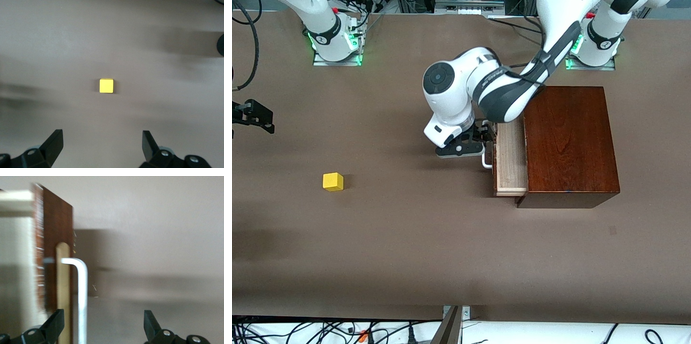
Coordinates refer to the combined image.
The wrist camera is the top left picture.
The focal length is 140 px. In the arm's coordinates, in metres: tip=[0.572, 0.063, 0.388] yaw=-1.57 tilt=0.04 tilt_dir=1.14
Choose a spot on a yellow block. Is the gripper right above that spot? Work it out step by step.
Yellow block: at (106, 86)
Going straight down, the gripper lands at: (112, 91)
Error right in the picture ≈ -0.023 m
Error up in the picture ≈ 0.022 m
Picture right, in the arm's axes = (cos(yaw), sin(yaw)) = (cos(-1.57), sin(-1.57)) = (0.001, -1.000)
Picture up, in the arm's axes = (-sin(yaw), cos(yaw)) = (1.000, 0.001)
Move = error right · picture right + error up · picture up = -0.023 · (0.001, -1.000) + 0.022 · (1.000, 0.001) = (0.022, 0.023) m
Target = tip + move = (0.572, 0.063) + (0.022, 0.023) = (0.594, 0.086) m
Length of the move = √(0.022² + 0.023²) = 0.032 m
Lined up (within 0.02 m)? 0.032 ≥ 0.02, so no
